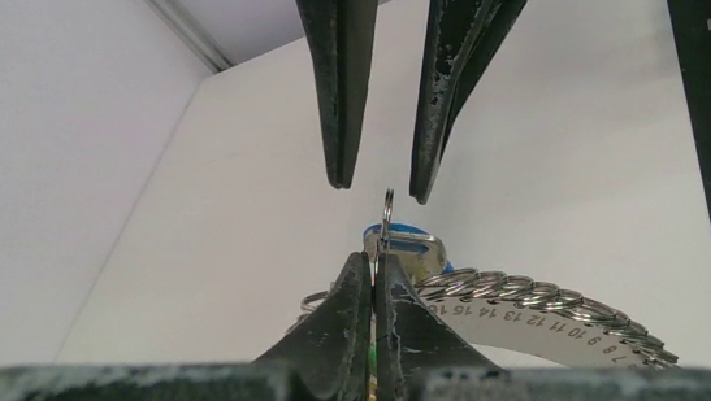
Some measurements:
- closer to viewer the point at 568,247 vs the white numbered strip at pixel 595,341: white numbered strip at pixel 595,341
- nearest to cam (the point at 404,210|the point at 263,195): point at 404,210
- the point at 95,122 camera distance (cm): 79
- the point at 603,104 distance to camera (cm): 45
